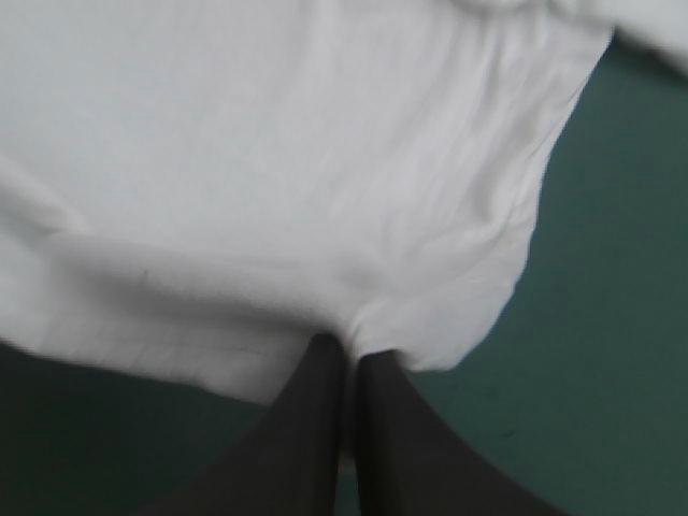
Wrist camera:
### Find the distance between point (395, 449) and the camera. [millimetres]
75 mm

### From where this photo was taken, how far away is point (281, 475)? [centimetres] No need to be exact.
7 cm

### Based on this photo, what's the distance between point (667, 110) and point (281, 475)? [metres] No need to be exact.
0.32 m

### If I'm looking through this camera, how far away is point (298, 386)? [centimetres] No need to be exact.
9 cm

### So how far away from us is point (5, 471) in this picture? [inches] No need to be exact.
9 in

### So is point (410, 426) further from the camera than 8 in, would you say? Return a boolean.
False

